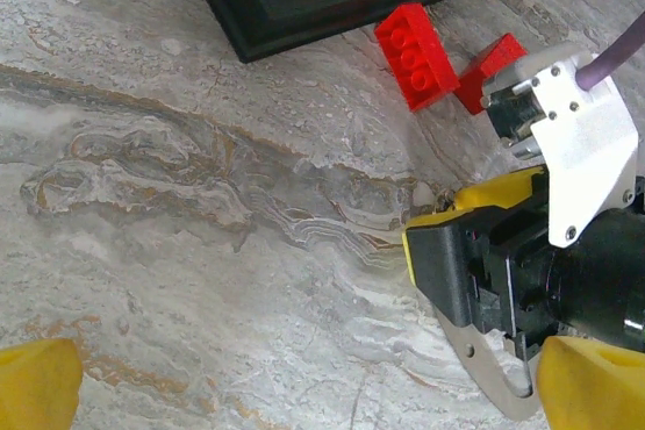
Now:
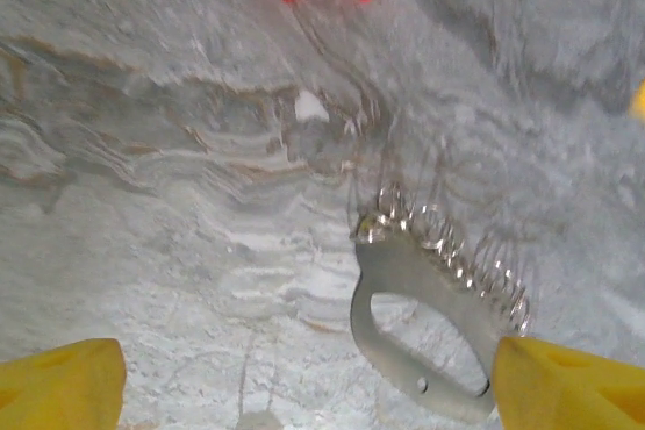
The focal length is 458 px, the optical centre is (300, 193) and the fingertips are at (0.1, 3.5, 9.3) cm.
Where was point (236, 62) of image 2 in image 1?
[372, 155]
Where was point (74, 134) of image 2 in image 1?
[259, 197]
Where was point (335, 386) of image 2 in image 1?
out of view
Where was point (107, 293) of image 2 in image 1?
[267, 317]
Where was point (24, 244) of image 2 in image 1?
[220, 271]
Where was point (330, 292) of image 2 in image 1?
[429, 351]
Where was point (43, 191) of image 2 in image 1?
[235, 235]
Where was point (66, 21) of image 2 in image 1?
[262, 118]
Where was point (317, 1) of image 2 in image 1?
[436, 113]
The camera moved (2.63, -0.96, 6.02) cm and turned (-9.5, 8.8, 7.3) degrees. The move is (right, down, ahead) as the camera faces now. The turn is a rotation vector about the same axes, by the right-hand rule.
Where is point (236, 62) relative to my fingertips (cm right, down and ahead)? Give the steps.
Match in image 1: (372, 155)
Lens distortion: small
Without the rotation = (372, 155) rotated by (9.5, -8.8, -7.3) degrees = (292, 73)
Disparity in x = 292 − 236 = 56 px
Pixels from centre = 292 − 300 = -8 px
Depth = (focal length × move right − pixels from centre × move ahead) ÷ disparity = (458 × 2.63 − (-8) × 6.02) ÷ 56 = (1204.54 − (-48.16)) ÷ 56 = 1252.7 ÷ 56 = 22.4 cm
Right of the camera = (x − centre x) × depth ÷ focal length = (236 − 300) × 22.4 ÷ 458 = -3.1 cm
Down from the camera = (y − centre y) × depth ÷ focal length = (62 − 193) × 22.4 ÷ 458 = -6.4 cm
From the fingertips = (right, down, depth) − fingertips = (-3.1, -6.4, 22.4) − (0.1, 3.5, 9.3) = (-3.2, -9.9, 13.1) cm
Would the fingertips close on that exact spot? no
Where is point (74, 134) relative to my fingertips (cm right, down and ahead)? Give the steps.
Match in image 1: (259, 197)
Lens distortion: small
Without the rotation = (259, 197) rotated by (9.5, -8.8, -7.3) degrees = (182, 130)
Disparity in x = 182 − 74 = 108 px
Pixels from centre = 182 − 300 = -118 px
Depth = (focal length × move right − pixels from centre × move ahead) ÷ disparity = (458 × 2.63 − (-118) × 6.02) ÷ 108 = (1204.54 − (-710.36)) ÷ 108 = 1914.9 ÷ 108 = 17.7 cm
Right of the camera = (x − centre x) × depth ÷ focal length = (74 − 300) × 17.7 ÷ 458 = -8.7 cm
Down from the camera = (y − centre y) × depth ÷ focal length = (134 − 193) × 17.7 ÷ 458 = -2.3 cm
From the fingertips = (right, down, depth) − fingertips = (-8.7, -2.3, 17.7) − (0.1, 3.5, 9.3) = (-8.8, -5.8, 8.4) cm
Would the fingertips close on that exact spot? no
